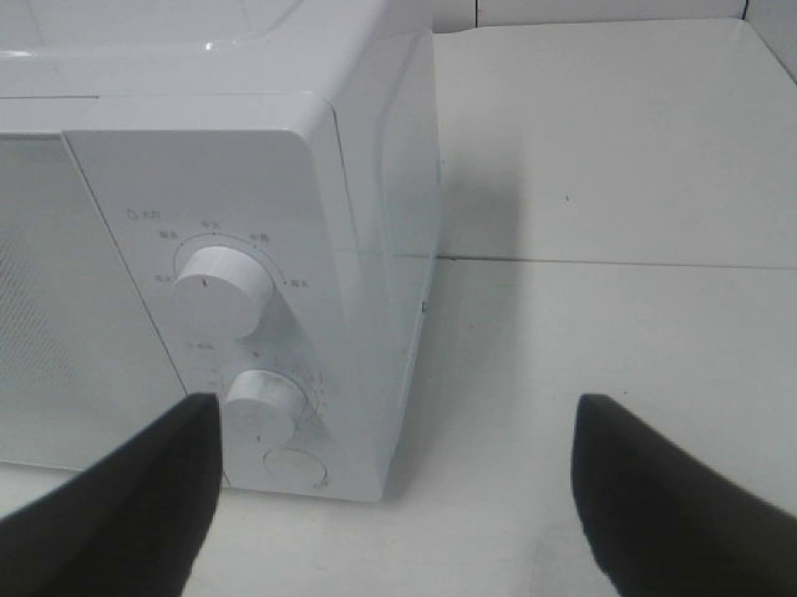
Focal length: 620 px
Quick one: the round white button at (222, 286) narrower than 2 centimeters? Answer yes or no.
No
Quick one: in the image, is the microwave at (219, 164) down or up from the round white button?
Up
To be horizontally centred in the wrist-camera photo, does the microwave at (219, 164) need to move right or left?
Right
